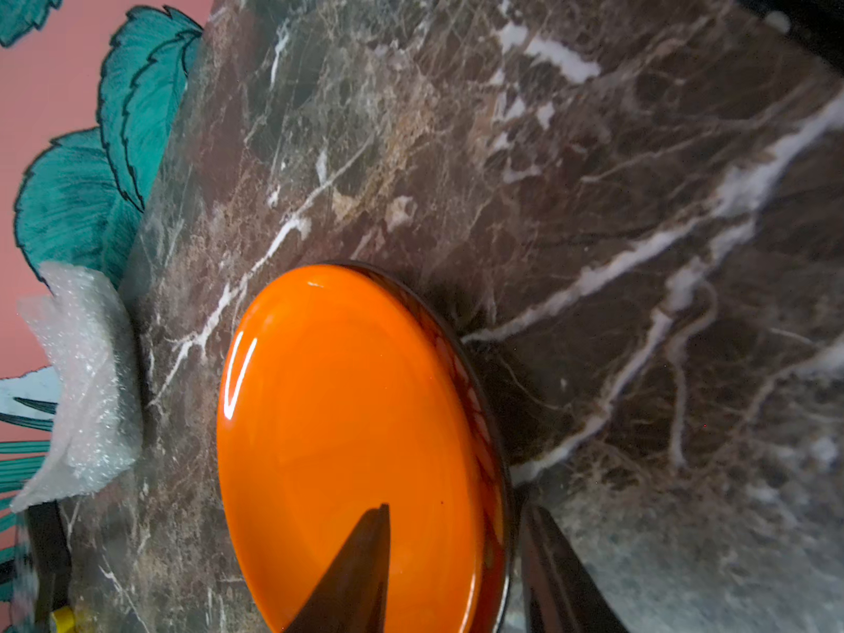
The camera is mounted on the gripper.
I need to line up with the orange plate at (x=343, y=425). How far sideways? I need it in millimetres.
left 45 mm

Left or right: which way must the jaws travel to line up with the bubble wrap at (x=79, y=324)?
left

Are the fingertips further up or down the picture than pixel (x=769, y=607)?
up

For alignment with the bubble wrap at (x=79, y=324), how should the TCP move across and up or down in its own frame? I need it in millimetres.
left 300 mm and down 39 mm

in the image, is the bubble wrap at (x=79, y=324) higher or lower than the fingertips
higher

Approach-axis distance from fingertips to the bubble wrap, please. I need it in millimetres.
about 191 mm

